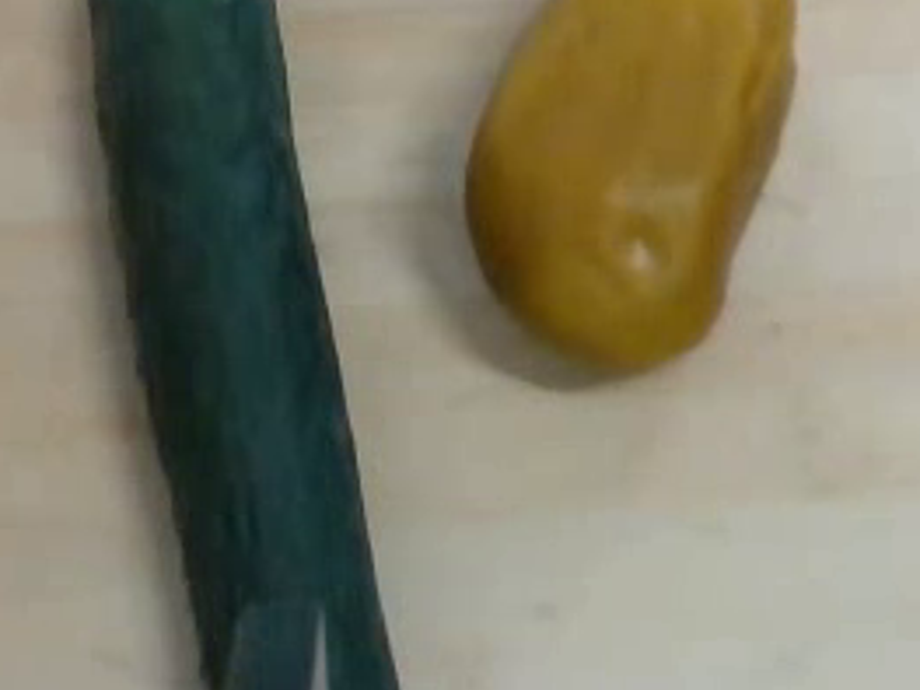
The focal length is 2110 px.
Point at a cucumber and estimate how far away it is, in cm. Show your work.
Location: (194, 85)
Edge pixels: (145, 383), (330, 345)
Apparent size = sqrt((330 - 145)**2 + (383 - 345)**2) = 189 px
Real size ~ 3.6 cm
Depth = focal length * real size / apparent size = 2110 * 3.6 / 189 = 40.2 cm
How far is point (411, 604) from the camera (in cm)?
40.6
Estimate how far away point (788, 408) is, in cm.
42.8
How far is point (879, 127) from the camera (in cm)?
45.7
